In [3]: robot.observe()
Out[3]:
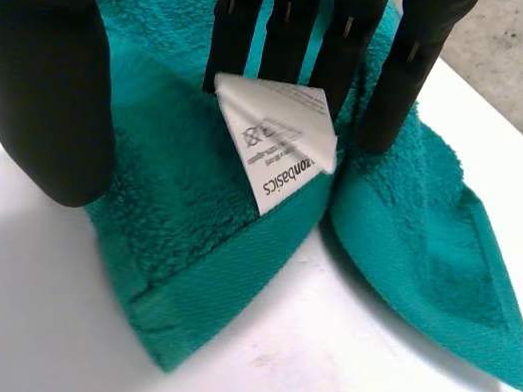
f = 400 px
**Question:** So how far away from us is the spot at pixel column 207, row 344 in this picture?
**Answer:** approx. 10.8 cm

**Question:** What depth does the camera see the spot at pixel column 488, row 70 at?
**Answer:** approx. 57.3 cm

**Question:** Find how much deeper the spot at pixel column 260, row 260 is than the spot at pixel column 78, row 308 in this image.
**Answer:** approx. 3.1 cm

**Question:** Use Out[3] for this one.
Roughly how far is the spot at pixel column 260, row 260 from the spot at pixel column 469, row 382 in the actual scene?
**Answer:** approx. 9.7 cm

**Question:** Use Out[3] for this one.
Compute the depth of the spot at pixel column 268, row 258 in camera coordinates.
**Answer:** approx. 13.1 cm

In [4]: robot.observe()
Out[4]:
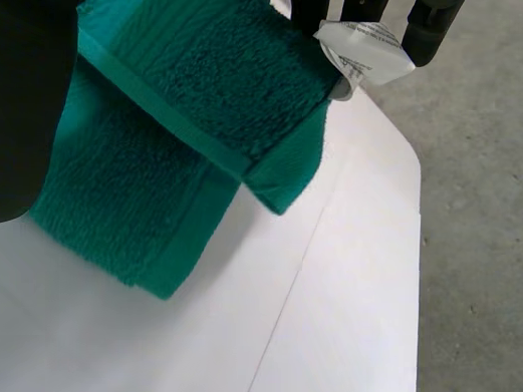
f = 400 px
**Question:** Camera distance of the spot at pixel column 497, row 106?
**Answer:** approx. 55.6 cm

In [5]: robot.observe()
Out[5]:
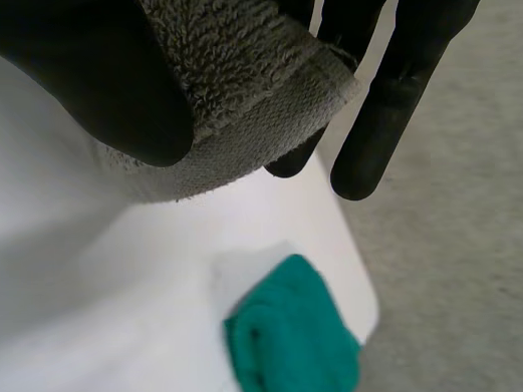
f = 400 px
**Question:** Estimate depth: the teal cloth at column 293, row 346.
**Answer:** approx. 42.3 cm

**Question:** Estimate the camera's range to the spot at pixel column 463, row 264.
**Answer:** approx. 69.0 cm

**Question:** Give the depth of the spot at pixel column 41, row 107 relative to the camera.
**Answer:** approx. 34.9 cm

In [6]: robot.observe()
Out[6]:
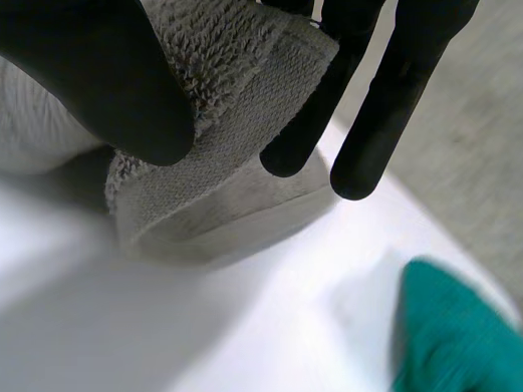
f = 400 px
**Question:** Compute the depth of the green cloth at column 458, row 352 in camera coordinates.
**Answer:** approx. 24.9 cm

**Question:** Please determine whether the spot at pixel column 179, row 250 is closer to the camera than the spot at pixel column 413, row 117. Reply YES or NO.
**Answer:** YES

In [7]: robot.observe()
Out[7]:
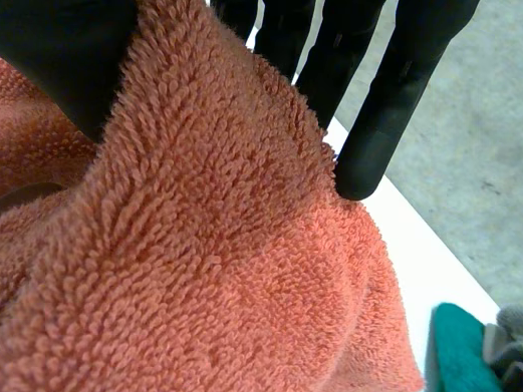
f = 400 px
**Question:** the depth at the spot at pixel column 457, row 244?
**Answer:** approx. 65.8 cm

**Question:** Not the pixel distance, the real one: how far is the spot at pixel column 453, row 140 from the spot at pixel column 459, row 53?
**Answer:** approx. 13.0 cm

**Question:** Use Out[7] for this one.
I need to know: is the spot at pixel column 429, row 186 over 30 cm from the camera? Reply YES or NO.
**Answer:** YES

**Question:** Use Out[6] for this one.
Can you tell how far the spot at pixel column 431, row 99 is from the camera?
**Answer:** approx. 58.5 cm

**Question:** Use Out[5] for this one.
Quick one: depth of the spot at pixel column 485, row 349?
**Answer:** approx. 70.4 cm

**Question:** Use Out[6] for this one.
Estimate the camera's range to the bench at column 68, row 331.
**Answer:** approx. 16.5 cm

